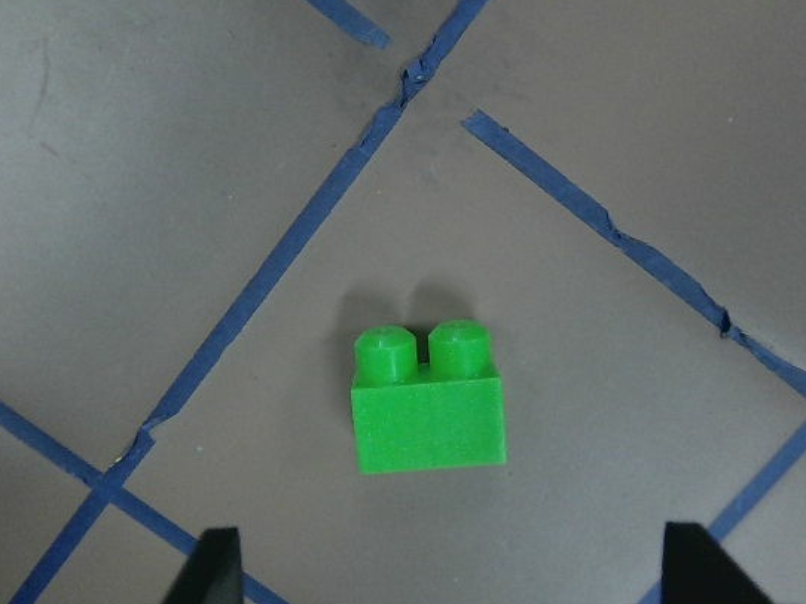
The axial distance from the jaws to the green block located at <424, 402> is 0.100 m.
